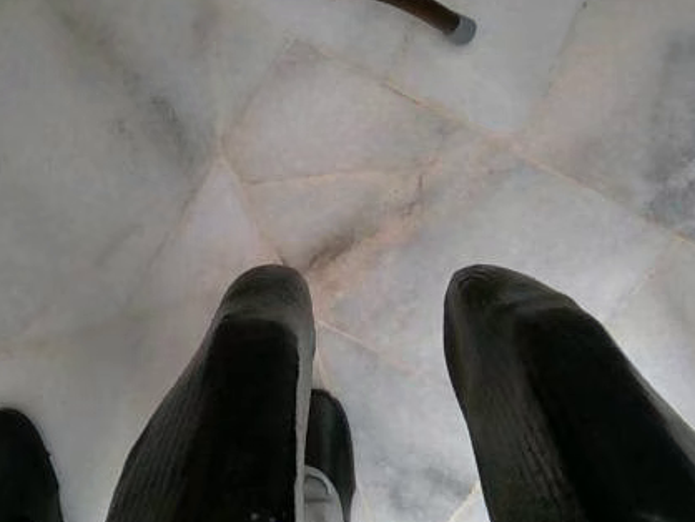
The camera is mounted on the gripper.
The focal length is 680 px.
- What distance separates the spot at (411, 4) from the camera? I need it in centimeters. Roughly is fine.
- 62 centimeters
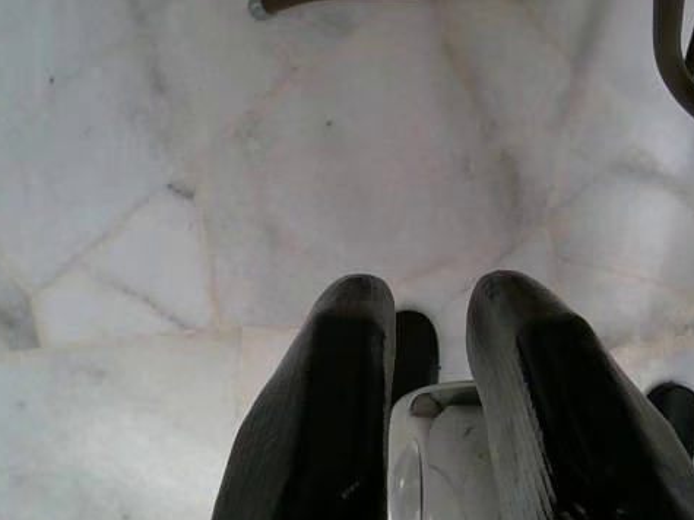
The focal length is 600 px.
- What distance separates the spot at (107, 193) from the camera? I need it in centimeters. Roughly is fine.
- 69 centimeters
